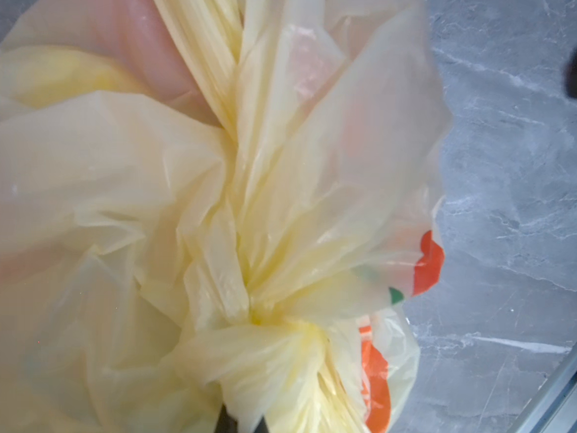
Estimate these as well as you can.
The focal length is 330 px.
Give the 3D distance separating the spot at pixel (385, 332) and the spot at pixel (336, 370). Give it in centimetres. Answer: 2.8
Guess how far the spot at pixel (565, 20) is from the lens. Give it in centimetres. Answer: 34.3
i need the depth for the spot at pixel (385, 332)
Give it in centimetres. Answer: 12.3
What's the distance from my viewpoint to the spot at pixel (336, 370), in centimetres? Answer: 10.3
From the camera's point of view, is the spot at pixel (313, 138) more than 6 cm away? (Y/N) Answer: Y
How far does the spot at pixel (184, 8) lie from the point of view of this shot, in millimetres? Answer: 85
